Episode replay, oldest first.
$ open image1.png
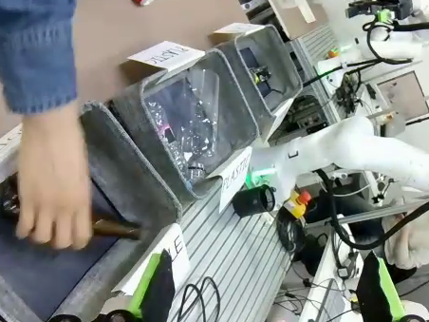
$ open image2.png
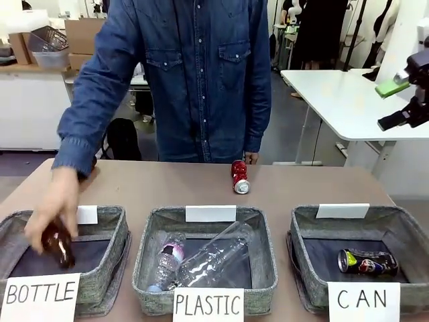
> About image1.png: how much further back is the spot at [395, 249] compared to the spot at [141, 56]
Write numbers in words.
One hundred sixty-six centimetres
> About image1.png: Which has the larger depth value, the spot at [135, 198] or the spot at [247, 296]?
The spot at [247, 296]
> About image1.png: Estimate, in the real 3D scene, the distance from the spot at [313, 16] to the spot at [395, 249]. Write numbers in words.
One hundred eighty-seven centimetres
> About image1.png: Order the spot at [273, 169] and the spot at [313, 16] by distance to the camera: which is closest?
The spot at [273, 169]
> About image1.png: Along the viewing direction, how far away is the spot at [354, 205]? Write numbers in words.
Two hundred twenty-three centimetres
